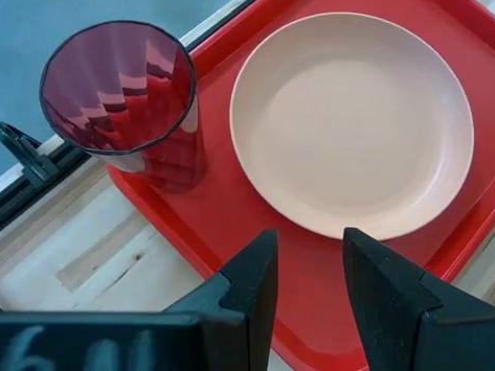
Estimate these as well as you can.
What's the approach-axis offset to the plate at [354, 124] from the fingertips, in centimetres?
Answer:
about 28cm
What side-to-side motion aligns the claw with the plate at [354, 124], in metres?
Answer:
right by 0.07m
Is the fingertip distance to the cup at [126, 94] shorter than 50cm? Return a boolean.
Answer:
true
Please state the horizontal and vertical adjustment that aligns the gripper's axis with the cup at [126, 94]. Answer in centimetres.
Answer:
left by 13cm, then up by 3cm
